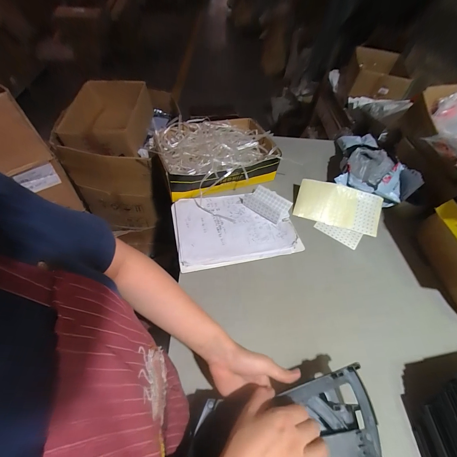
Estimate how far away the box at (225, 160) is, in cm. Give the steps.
Edges: (161, 165), (275, 143)
Physical span ≈ 37.1 cm
Apparent span = √((275 - 161)² + (165 - 143)²) = 116 px
Focal length ≈ 240 px
Depth = focal length · physical span / apparent span = 240 · 37.1 / 116 = 76.8 cm
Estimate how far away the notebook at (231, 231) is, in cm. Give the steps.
Edges: (175, 241), (291, 221)
Physical span ≈ 32.6 cm
Apparent span = √((291 - 175)² + (241 - 221)²) = 118 px
Depth = focal length · physical span / apparent span = 240 · 32.6 / 118 = 66.3 cm
